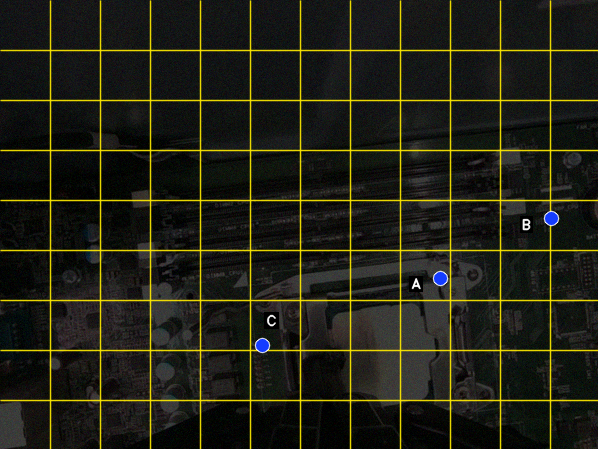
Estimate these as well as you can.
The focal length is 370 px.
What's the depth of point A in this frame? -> 164 mm.
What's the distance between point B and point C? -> 146 mm.
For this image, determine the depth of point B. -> 170 mm.
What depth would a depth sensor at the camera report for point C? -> 167 mm.
